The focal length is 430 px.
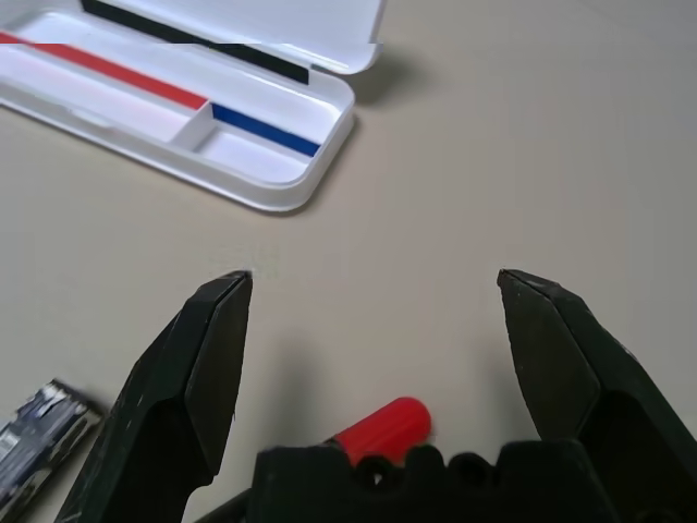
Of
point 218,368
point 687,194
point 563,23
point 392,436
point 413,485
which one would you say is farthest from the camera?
point 563,23

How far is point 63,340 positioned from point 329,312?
0.10m

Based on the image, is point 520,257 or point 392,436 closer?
point 392,436

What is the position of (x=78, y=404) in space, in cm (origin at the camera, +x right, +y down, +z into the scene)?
(-8.0, 4.4, 13.0)

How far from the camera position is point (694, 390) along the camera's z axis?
0.17 meters

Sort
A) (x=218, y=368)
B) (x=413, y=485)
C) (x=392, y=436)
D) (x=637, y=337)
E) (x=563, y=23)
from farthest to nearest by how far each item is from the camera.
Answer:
(x=563, y=23)
(x=637, y=337)
(x=392, y=436)
(x=218, y=368)
(x=413, y=485)

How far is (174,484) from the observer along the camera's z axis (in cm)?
7.9

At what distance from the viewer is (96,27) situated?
240 mm

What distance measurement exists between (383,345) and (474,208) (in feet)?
0.29

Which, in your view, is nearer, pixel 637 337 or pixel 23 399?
pixel 23 399

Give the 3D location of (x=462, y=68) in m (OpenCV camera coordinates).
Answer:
(0.078, -0.125, 0.277)

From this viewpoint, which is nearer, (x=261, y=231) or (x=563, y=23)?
(x=261, y=231)

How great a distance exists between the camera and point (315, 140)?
22.1 cm

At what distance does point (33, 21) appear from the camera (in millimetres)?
237

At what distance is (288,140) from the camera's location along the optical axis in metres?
0.22

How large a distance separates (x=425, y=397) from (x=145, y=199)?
0.15m

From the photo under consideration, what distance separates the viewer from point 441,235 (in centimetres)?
20.2

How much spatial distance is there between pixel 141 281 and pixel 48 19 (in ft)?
0.59

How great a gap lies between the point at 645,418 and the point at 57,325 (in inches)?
6.99

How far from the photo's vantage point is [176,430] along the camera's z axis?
79 mm

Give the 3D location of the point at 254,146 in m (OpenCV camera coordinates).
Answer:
(-0.045, -0.058, 0.218)

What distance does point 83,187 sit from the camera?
189 mm

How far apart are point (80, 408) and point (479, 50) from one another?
0.30 metres
